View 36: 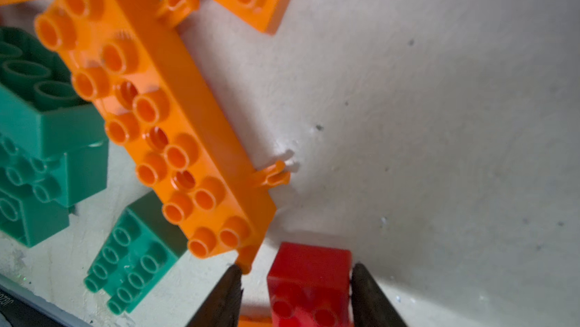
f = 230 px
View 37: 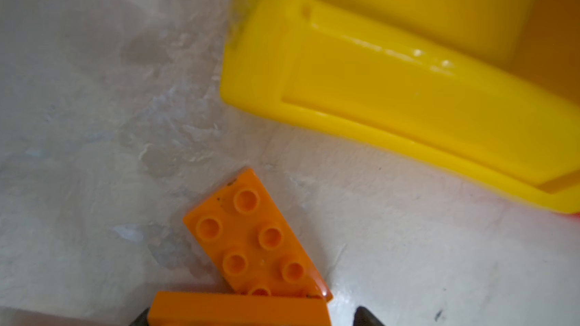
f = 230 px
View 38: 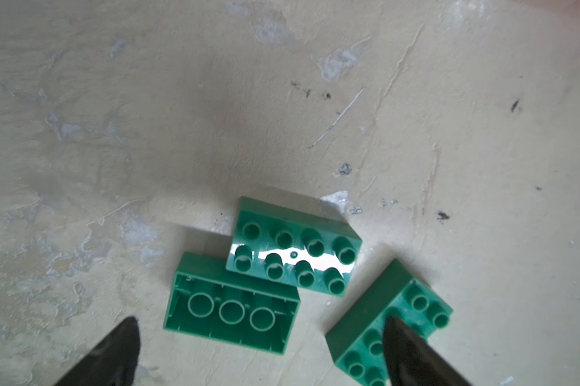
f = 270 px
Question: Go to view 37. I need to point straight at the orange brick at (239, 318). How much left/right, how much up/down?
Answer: Left: 0.005 m, up: 0.011 m.

